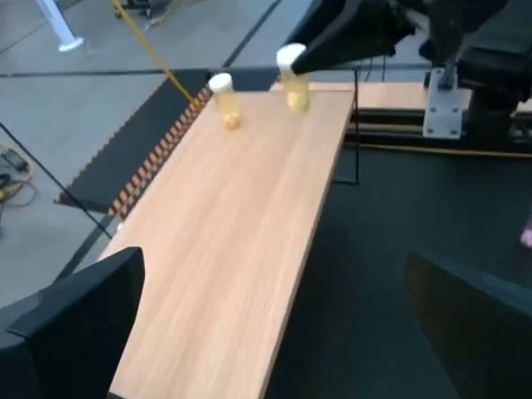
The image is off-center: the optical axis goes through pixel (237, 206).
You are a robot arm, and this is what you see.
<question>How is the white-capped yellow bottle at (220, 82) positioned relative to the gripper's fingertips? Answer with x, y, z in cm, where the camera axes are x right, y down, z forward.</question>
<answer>(-2.9, -15.9, 30.3)</answer>
